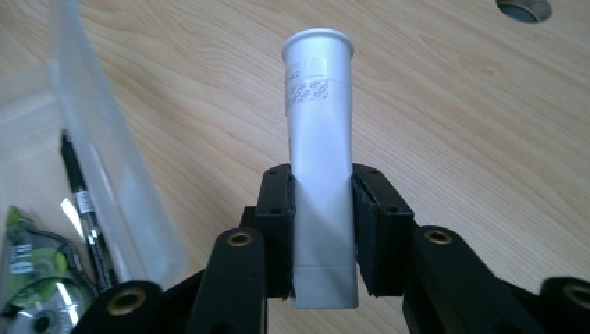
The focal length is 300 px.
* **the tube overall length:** 9 cm
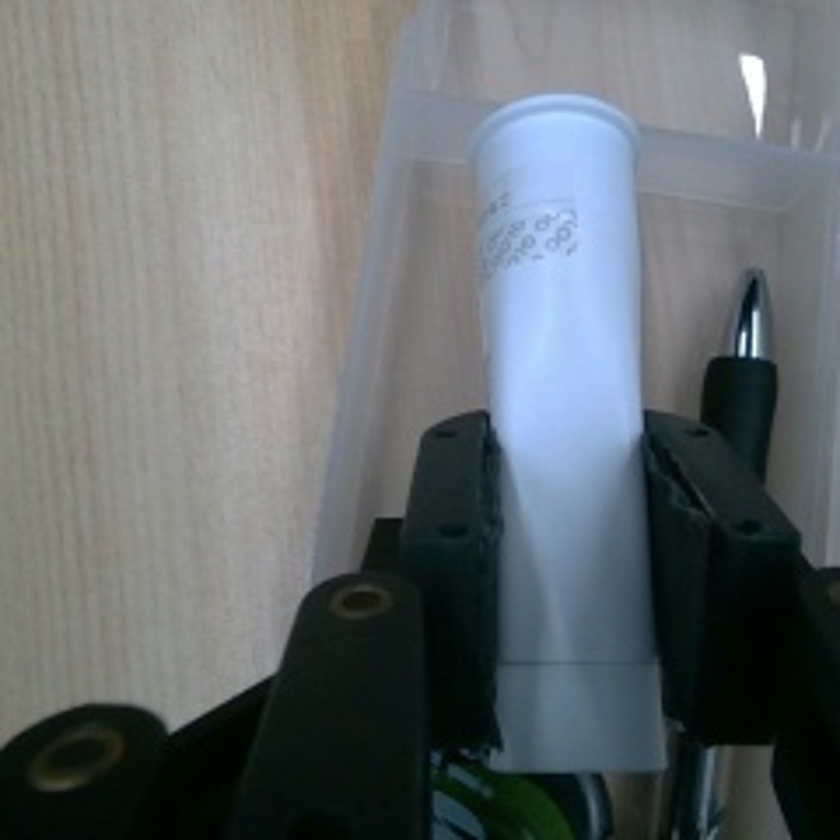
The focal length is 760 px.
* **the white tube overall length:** 9 cm
